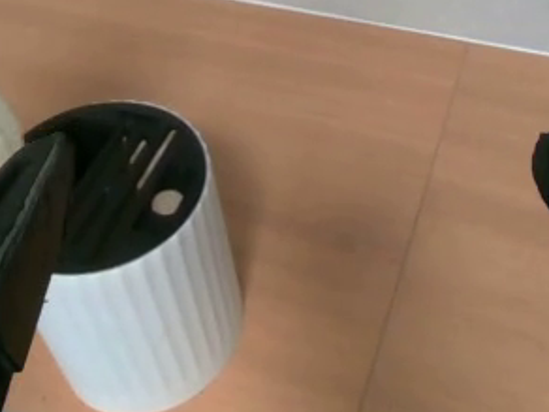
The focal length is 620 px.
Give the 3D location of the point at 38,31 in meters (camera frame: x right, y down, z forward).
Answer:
(-0.350, -0.259, 0.884)

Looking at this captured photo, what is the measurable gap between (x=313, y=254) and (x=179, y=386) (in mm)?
190

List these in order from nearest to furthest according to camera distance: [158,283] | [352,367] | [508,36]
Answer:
[158,283]
[352,367]
[508,36]

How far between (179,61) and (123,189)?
0.456 m

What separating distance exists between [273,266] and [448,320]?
0.553 feet

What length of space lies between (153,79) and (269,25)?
0.577 ft

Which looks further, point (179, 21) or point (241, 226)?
point (179, 21)

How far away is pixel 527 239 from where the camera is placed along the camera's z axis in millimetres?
612

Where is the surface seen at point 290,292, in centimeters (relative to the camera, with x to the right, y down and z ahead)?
(1.4, 8.1, 58.4)

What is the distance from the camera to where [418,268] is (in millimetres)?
596

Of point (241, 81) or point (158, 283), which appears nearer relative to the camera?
point (158, 283)

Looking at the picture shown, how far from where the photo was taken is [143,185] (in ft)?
1.344

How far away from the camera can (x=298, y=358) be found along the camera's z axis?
540 millimetres

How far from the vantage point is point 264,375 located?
531 mm

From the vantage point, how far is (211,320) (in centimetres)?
46.8

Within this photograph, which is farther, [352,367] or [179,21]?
[179,21]

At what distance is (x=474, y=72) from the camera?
752mm

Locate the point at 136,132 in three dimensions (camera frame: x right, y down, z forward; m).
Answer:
(-0.099, -0.052, 0.433)

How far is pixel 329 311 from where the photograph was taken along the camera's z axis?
569 millimetres

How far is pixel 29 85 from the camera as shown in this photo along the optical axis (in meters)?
0.813

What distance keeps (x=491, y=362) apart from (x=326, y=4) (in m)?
0.497

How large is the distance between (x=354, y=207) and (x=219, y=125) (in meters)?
0.204

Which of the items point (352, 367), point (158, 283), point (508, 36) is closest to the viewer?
point (158, 283)
